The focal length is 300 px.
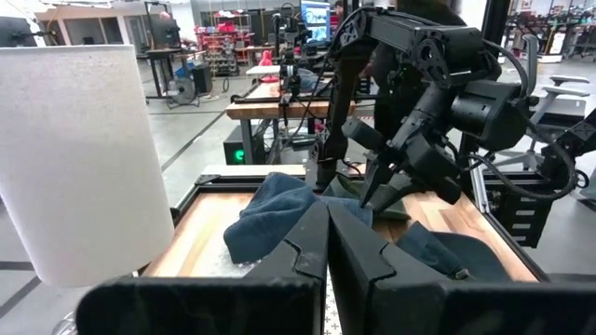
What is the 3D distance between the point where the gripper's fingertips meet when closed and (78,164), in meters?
0.28

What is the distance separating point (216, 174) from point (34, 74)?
0.70 m

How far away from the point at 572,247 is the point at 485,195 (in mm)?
1808

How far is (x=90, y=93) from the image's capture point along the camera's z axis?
0.27 m

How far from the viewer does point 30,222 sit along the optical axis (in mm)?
290

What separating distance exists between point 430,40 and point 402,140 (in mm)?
128

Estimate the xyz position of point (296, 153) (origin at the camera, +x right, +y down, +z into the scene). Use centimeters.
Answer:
(-3.5, -17.2, 301.3)

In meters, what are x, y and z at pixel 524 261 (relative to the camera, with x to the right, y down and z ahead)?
(0.424, 0.171, 0.563)

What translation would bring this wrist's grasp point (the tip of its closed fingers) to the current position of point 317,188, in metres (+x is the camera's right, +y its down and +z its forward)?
(0.036, 0.030, 0.717)

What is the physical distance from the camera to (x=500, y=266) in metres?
0.53

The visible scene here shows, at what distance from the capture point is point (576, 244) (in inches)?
76.09

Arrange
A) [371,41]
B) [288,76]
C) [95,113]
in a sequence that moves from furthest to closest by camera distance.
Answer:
1. [288,76]
2. [371,41]
3. [95,113]

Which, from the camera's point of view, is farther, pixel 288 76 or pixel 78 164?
pixel 288 76

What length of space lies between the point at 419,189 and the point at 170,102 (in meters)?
6.20

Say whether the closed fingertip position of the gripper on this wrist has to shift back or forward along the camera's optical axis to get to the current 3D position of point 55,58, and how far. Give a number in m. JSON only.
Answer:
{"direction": "forward", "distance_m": 0.139}

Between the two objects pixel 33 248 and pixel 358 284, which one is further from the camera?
pixel 33 248

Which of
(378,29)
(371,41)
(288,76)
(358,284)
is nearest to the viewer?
(358,284)

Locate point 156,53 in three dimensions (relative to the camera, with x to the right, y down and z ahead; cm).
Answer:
(-251.3, -205.1, 525.4)

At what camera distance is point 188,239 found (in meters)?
0.67

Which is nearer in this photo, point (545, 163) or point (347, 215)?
point (347, 215)

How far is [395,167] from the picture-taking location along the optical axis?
423mm

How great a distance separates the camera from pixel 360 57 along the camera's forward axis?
598mm

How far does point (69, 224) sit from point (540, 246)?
8.124 ft

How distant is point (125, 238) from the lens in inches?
13.02

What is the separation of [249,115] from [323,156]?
1.19 m

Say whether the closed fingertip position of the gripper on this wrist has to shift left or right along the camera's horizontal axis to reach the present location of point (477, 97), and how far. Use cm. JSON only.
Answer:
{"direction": "right", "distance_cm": 20.0}

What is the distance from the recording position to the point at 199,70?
5.69 metres
